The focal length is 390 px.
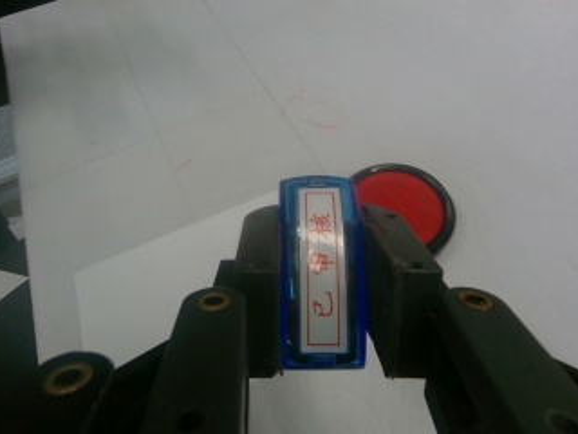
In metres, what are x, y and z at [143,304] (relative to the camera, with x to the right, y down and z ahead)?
(-0.084, 0.051, 0.226)

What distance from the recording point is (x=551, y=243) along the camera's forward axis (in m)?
0.222

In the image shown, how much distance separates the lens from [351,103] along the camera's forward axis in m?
0.296

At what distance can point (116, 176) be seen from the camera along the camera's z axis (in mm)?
281

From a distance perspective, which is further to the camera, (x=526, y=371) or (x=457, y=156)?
(x=457, y=156)

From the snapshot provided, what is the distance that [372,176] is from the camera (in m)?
0.243

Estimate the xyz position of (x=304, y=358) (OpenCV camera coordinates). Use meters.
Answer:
(0.003, 0.030, 0.083)

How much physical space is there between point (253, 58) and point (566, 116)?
0.240m

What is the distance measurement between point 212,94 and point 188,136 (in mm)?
46

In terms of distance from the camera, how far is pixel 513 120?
0.274 m

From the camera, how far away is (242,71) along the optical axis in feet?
1.076

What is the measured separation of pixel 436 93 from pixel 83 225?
26.9cm

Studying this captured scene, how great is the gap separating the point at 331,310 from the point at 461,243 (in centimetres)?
17.0

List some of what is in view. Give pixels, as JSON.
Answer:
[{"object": "blue stamp", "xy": [322, 272]}]

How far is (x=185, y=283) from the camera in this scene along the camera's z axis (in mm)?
230

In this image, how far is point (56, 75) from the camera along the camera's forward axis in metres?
0.349

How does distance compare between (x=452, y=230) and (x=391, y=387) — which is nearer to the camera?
(x=391, y=387)

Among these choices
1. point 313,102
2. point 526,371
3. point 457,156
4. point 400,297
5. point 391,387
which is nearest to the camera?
point 526,371
